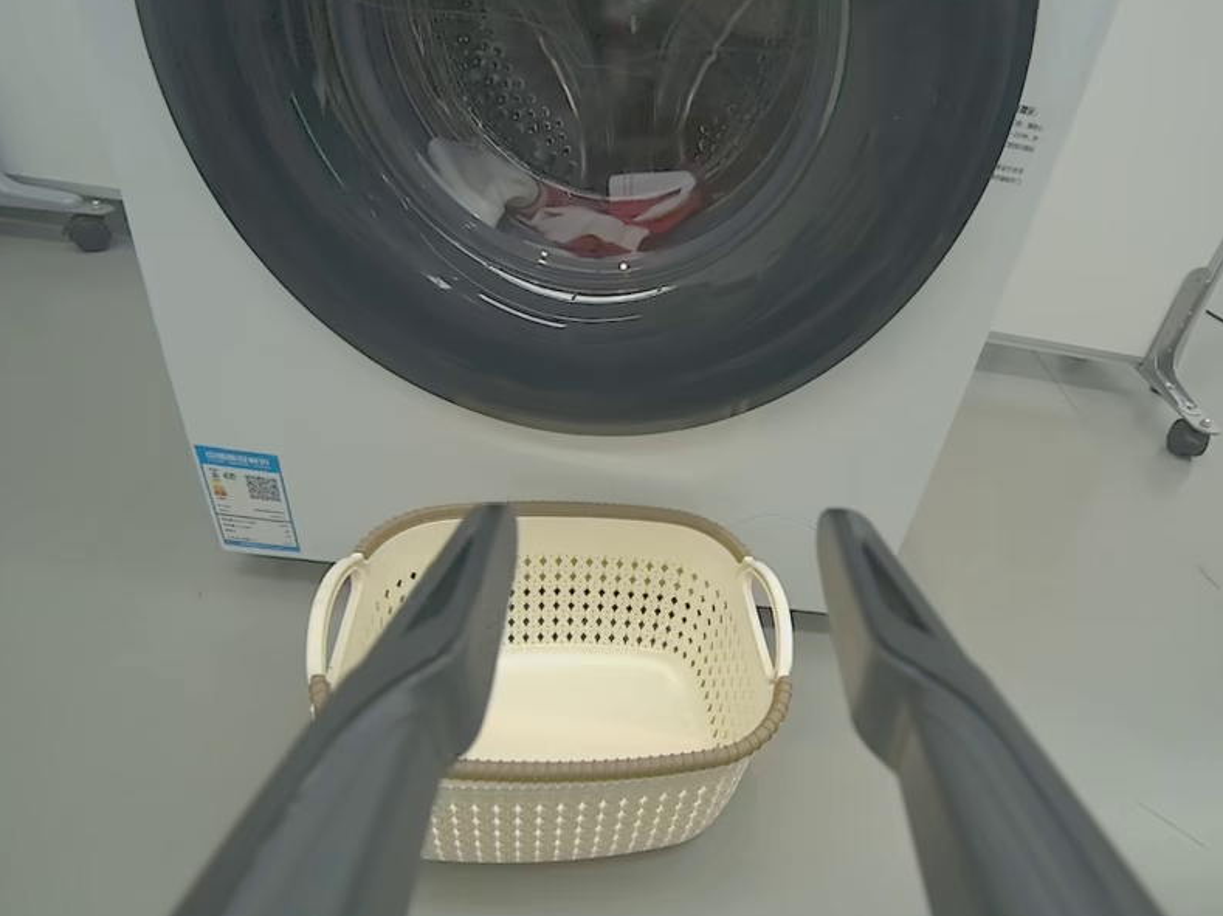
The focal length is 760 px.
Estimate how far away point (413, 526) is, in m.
0.524
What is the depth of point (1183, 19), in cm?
86.7
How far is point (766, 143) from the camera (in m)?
0.470
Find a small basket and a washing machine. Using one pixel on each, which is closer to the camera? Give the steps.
Small basket: pixel (642, 687), depth ≈ 58.7 cm
Washing machine: pixel (588, 129), depth ≈ 51.4 cm
Compare the depths: 51.4 < 58.7
Closer to the camera: washing machine
